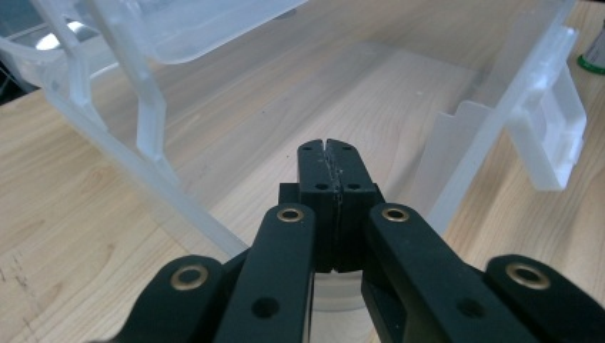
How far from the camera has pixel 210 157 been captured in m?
0.247

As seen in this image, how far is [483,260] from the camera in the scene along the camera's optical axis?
18.0 centimetres

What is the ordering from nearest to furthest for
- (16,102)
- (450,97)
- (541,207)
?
(541,207), (450,97), (16,102)

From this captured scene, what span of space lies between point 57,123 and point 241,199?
210 millimetres

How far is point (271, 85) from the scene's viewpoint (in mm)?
312

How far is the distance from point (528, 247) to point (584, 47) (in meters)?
0.286

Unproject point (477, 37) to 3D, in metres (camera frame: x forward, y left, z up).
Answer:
(0.362, -0.206, 0.157)

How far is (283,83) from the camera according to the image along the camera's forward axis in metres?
0.314

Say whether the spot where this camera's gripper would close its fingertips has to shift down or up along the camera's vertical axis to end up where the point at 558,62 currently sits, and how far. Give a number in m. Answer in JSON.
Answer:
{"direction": "up", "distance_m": 0.052}

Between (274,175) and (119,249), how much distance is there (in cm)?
11.2

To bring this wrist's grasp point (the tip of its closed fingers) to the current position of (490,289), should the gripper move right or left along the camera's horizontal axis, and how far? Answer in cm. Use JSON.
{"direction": "right", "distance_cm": 2.6}

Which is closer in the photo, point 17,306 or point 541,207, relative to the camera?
point 17,306

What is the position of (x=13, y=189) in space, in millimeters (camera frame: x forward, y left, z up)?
(234, 220, -13)

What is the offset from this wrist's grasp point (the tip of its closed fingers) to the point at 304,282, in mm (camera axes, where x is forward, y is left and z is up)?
(-55, 9, -18)

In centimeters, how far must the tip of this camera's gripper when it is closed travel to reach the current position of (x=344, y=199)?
2.5

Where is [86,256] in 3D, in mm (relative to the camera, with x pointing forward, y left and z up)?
(193, 136, -53)

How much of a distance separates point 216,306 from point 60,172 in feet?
0.849

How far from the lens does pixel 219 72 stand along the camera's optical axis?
0.334 m

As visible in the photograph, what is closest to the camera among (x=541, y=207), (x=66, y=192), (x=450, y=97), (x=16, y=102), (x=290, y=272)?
(x=290, y=272)

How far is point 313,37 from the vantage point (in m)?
0.380

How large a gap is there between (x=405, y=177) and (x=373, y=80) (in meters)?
0.127

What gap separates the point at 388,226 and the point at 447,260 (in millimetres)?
15

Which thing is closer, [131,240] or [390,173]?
[131,240]

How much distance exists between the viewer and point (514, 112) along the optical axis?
0.135 meters

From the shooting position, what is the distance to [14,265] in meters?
0.191

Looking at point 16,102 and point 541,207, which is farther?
point 16,102

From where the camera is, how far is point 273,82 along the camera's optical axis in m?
0.316
